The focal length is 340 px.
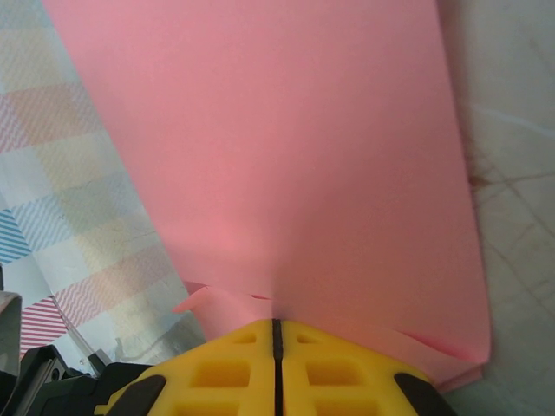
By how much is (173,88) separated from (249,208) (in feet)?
0.112

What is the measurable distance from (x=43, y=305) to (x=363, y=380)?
708 mm

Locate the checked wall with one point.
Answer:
(78, 173)

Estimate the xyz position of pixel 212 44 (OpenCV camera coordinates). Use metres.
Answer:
(-0.012, -0.033, 0.067)

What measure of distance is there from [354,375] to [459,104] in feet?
0.174

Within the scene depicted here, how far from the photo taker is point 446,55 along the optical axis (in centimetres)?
4.1

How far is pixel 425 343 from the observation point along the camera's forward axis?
61mm

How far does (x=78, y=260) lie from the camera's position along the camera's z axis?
27.2 cm

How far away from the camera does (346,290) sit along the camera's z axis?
2.71 inches

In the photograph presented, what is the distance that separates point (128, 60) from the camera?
90 millimetres

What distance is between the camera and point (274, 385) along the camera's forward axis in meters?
0.061

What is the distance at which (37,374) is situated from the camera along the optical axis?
0.462 ft

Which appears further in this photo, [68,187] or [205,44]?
[68,187]

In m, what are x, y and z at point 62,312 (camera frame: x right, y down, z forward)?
(-0.353, 0.173, 0.566)

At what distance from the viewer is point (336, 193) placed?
61 millimetres

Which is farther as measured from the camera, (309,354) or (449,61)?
(309,354)

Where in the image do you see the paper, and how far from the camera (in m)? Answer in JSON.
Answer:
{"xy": [286, 147], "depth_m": 0.065}
